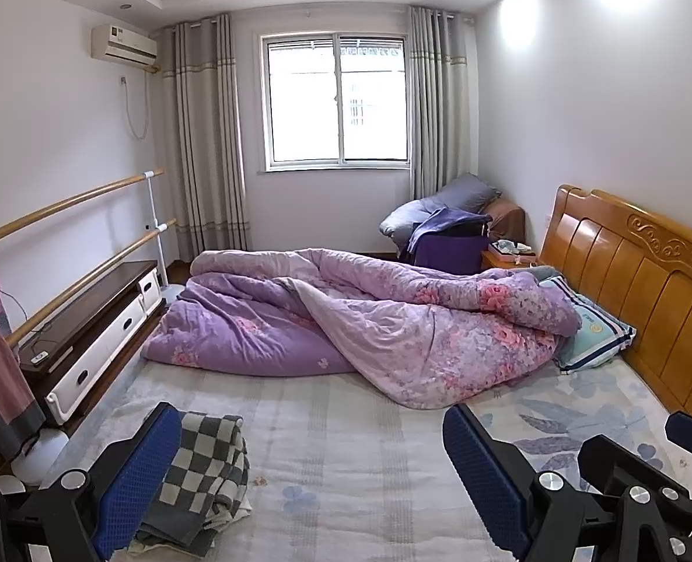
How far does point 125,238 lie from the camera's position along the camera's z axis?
273.8cm

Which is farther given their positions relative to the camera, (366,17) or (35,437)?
(366,17)

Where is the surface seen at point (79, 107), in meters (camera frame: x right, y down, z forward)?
(-2.019, -1.425, 1.970)

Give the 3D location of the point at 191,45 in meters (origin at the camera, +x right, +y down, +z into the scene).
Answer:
(-1.520, -2.500, 2.890)

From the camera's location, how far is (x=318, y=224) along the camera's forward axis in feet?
12.07

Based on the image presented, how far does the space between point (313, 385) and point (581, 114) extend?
208.2 centimetres

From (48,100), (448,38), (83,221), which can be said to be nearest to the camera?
(48,100)

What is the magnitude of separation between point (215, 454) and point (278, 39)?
12.309ft

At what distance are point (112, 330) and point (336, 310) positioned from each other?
1608mm

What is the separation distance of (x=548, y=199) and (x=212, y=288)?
2189mm

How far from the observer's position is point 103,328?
185.7cm

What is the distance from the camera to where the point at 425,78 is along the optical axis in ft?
10.02

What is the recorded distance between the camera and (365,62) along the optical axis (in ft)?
10.40

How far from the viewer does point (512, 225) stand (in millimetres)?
2601

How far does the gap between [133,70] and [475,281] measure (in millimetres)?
3605

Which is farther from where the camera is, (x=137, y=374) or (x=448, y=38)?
(x=448, y=38)

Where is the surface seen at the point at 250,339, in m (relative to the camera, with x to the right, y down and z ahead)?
(-0.349, 0.212, 1.270)

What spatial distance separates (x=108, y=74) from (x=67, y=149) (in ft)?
3.11

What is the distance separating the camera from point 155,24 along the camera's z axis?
8.422ft

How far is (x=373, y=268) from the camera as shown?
5.378ft

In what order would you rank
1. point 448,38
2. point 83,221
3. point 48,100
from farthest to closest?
point 448,38 > point 83,221 > point 48,100

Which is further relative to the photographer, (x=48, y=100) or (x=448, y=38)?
(x=448, y=38)

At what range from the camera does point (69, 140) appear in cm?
192.5
